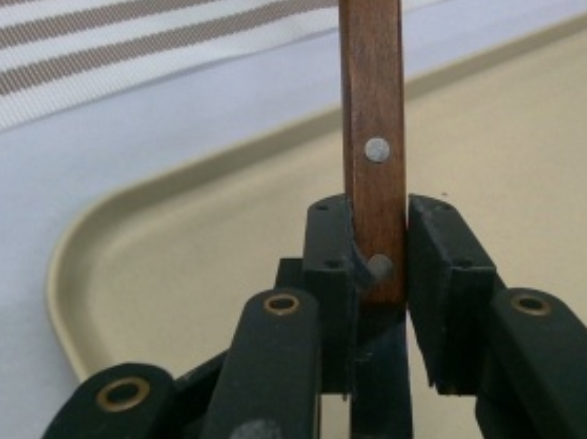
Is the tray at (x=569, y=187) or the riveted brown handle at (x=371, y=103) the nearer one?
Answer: the riveted brown handle
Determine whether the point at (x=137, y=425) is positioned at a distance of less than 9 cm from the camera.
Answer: yes
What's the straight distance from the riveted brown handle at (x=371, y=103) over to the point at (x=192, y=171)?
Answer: 8.2 cm
